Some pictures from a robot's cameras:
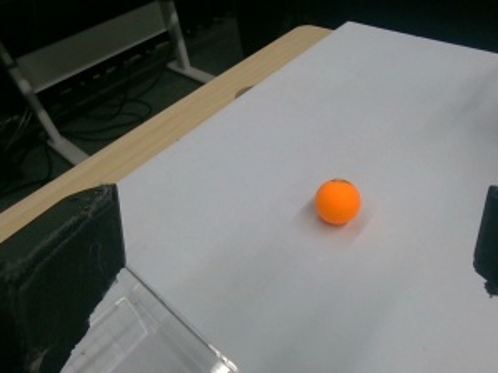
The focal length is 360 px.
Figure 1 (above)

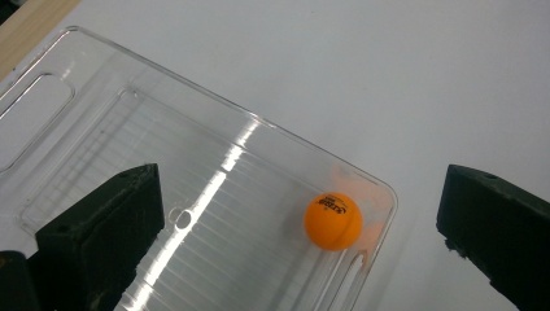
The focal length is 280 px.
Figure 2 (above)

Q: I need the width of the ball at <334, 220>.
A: About 3.9 cm.
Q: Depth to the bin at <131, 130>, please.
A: About 26.7 cm.
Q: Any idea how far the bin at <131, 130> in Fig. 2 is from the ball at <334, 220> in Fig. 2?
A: About 20.5 cm.
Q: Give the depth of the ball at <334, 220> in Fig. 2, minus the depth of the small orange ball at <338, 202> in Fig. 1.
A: -12.8 cm.
